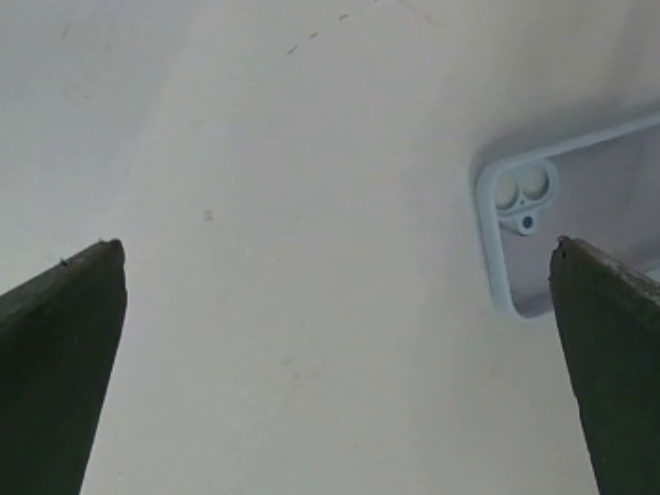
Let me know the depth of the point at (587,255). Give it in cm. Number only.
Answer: 13.2
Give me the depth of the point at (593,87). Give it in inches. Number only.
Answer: 13.4
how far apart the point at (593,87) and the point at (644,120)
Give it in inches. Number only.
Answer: 1.4
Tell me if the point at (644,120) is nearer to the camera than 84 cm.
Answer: Yes
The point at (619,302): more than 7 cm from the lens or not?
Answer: Yes
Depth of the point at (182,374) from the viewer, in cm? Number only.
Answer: 27.6
